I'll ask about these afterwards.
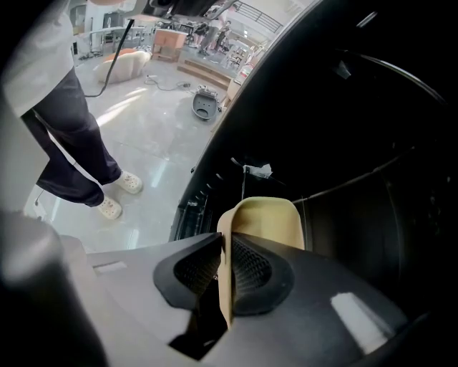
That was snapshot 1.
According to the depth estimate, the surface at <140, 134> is 708 mm from the camera.
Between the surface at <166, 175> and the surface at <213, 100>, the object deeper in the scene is the surface at <213, 100>.
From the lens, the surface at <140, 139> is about 699 mm away.
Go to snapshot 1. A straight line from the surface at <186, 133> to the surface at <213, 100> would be 608 mm long.
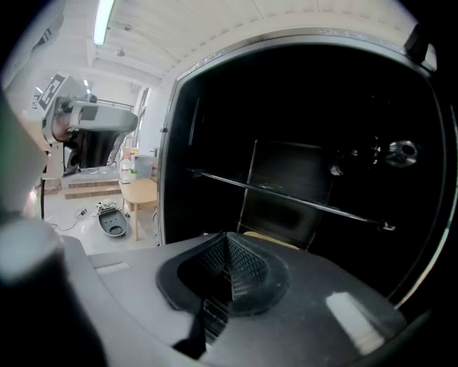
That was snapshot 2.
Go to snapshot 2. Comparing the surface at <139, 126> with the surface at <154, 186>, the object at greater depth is the surface at <139, 126>.
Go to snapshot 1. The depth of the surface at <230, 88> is 833 mm.
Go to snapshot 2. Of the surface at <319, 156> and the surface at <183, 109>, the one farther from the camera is the surface at <319, 156>.
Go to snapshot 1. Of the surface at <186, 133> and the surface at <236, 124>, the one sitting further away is the surface at <186, 133>.
